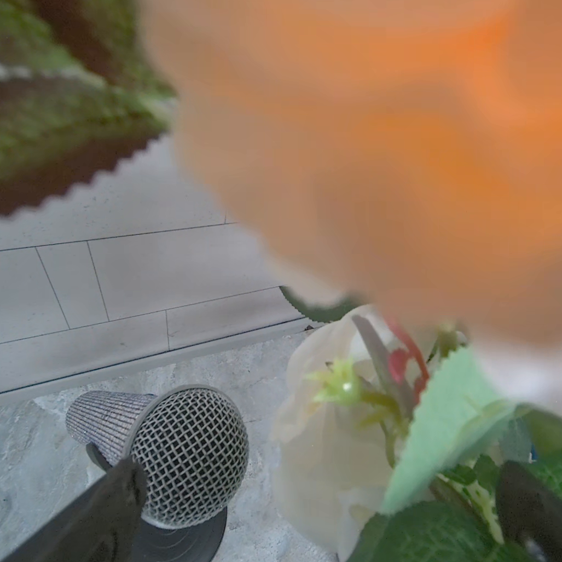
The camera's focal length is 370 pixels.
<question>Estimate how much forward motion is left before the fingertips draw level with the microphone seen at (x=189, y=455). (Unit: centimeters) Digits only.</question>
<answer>3.4</answer>
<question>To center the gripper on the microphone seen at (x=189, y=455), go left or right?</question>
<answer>left</answer>
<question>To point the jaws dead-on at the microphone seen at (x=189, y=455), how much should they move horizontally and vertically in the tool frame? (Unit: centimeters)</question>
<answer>5.2 left / 4.0 down</answer>
